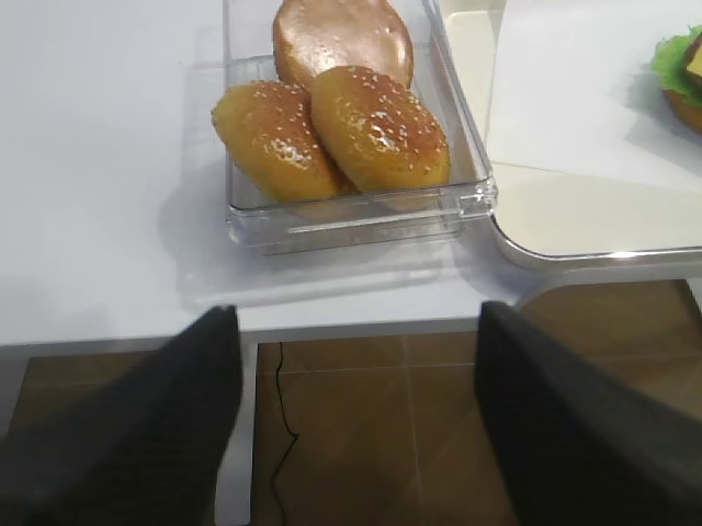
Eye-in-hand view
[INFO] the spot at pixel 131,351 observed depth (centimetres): 28.6
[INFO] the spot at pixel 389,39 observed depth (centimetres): 35.8
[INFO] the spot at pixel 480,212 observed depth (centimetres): 27.6
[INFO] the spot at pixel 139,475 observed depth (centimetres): 7.0
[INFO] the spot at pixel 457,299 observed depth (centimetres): 28.9
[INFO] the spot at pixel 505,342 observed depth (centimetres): 10.1
